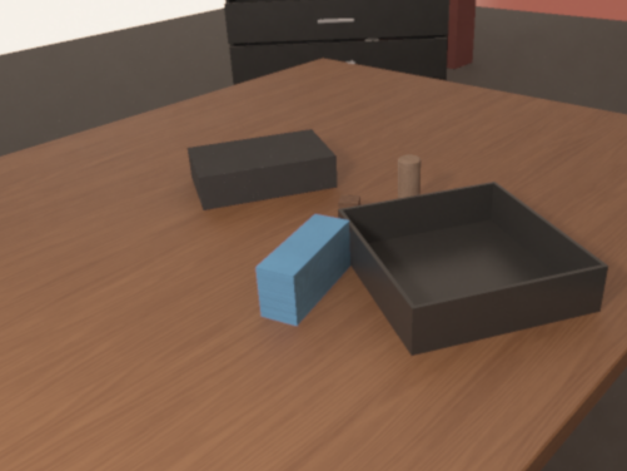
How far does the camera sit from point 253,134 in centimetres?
130.6

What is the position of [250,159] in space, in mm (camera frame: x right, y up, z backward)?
(-97, 118, -1044)

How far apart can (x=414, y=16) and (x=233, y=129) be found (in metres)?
1.353

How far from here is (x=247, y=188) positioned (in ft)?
3.355

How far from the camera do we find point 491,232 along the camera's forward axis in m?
0.905

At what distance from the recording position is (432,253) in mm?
864

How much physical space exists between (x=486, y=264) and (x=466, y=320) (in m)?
0.163

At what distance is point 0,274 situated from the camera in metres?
0.882

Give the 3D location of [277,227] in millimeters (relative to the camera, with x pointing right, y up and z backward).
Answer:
(-52, 12, -958)

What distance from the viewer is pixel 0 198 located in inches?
43.30

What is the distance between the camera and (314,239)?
0.783 m

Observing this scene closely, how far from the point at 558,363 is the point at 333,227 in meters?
0.296

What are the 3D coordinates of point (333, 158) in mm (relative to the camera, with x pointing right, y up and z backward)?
(31, 120, -1042)

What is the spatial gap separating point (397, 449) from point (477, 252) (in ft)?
1.155

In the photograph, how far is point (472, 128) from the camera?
50.10 inches

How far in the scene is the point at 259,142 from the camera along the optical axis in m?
1.110

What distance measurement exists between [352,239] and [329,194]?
0.231 metres
